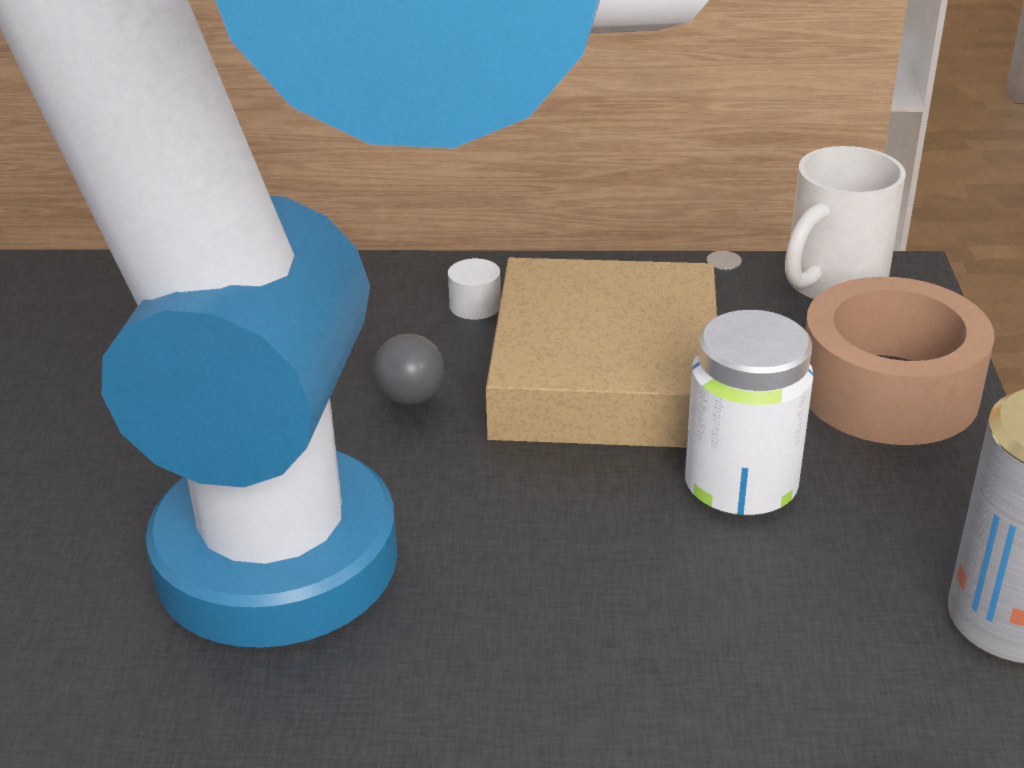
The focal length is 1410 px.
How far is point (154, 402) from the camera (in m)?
0.615
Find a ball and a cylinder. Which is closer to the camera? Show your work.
Ball: at (408, 369), depth ≈ 81.9 cm
Cylinder: at (474, 288), depth ≈ 90.9 cm
Comparison: 81.9 < 90.9
Closer to the camera: ball
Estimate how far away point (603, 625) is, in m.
0.695
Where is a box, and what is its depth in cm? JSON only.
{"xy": [597, 351], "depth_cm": 82.2}
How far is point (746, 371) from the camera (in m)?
0.702
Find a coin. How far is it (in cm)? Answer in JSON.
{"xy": [724, 260], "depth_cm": 97.5}
